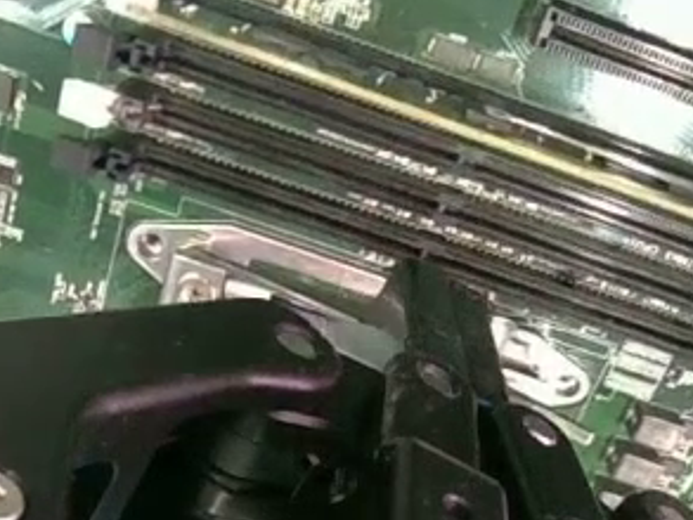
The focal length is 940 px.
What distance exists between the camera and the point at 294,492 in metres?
0.110

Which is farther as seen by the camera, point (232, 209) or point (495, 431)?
point (232, 209)

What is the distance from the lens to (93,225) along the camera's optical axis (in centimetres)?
19.9

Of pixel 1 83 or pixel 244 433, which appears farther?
pixel 1 83

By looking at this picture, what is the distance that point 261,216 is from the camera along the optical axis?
0.643 ft

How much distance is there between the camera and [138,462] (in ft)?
0.311

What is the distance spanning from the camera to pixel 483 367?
140 mm

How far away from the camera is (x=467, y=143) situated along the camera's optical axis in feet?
0.610

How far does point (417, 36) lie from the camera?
182 millimetres

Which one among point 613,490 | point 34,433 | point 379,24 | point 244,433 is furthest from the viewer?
point 613,490

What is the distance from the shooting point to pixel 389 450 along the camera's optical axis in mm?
98

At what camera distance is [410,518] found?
3.38 inches

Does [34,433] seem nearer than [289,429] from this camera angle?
Yes

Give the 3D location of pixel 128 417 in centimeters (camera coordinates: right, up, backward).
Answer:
(-2.1, -1.5, -9.0)

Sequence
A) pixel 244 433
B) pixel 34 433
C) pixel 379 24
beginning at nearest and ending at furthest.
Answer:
pixel 34 433 < pixel 244 433 < pixel 379 24

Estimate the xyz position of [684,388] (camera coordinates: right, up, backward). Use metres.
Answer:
(0.075, -0.029, -0.204)

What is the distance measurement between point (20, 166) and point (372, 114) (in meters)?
0.073

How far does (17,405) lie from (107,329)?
0.018m

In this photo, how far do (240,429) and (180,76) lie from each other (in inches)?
3.80

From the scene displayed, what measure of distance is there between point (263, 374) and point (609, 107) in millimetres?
108

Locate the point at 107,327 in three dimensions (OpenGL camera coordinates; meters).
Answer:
(-0.025, -0.007, -0.098)

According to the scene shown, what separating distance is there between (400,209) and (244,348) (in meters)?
0.089
